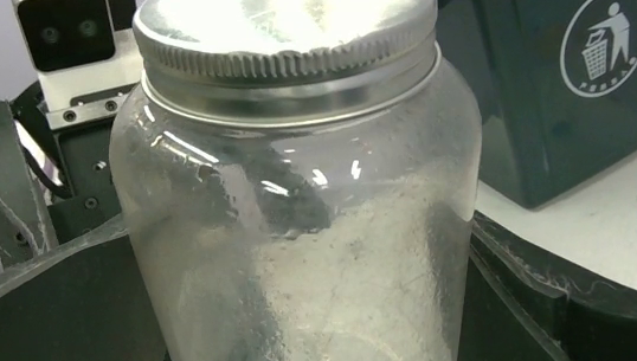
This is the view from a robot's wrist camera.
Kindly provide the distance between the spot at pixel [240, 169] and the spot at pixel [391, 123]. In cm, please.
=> 2.3 cm
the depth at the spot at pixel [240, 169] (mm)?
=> 74 mm
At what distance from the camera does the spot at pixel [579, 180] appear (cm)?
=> 67.2 cm
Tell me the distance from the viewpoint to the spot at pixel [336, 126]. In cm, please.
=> 7.2 cm
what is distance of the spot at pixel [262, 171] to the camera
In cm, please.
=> 7.3 cm
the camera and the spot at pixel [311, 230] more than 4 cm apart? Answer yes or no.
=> Yes
